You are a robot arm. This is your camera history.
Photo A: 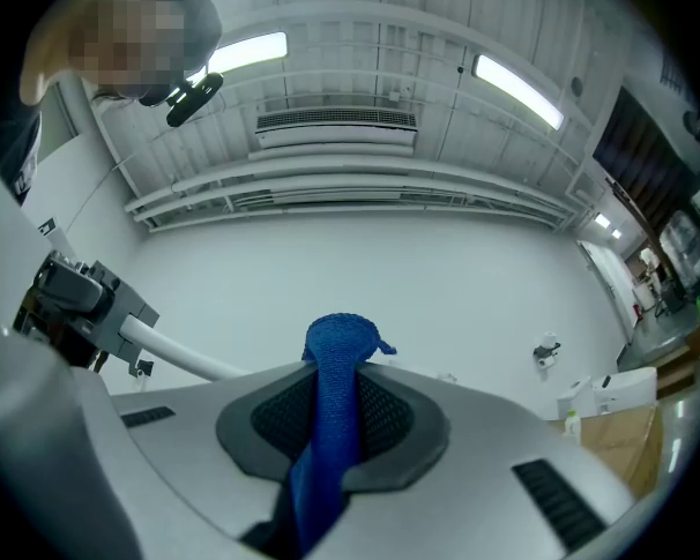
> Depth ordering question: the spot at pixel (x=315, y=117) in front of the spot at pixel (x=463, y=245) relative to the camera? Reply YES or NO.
YES
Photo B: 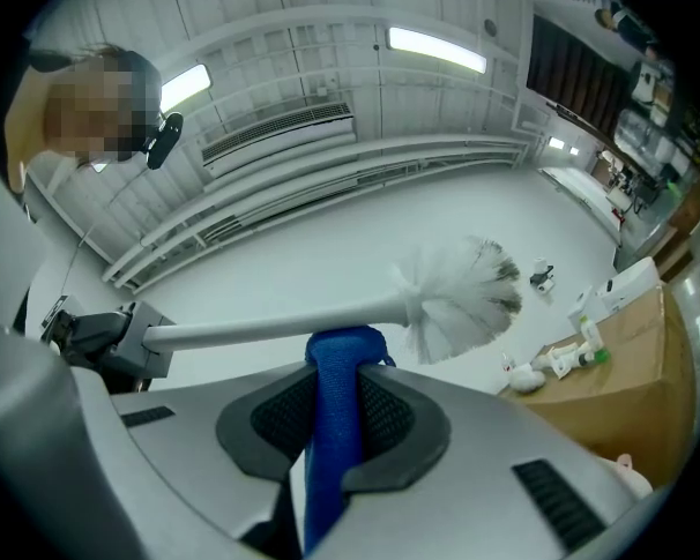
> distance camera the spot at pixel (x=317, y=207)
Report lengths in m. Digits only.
1.56
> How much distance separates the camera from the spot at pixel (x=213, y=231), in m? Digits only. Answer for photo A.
1.47
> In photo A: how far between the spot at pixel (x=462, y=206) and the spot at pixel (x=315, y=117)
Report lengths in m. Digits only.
1.66
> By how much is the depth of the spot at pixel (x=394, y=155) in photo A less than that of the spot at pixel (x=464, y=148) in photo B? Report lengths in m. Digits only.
0.31
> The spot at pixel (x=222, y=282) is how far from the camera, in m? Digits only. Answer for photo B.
1.30
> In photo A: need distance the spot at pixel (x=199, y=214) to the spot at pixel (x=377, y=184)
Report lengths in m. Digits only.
2.01
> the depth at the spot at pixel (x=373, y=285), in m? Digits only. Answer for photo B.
1.15
